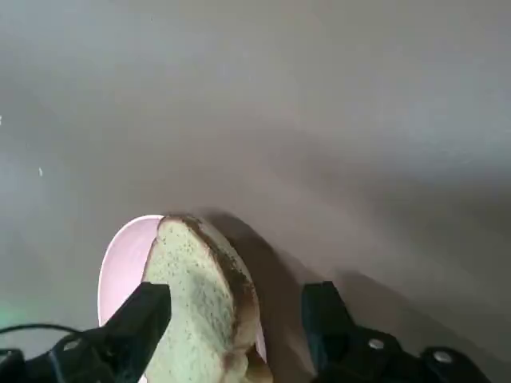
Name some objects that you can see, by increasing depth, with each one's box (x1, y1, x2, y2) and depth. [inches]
1. bread slice: [143, 215, 259, 383], 7.0 in
2. pink plate: [97, 215, 266, 360], 11.5 in

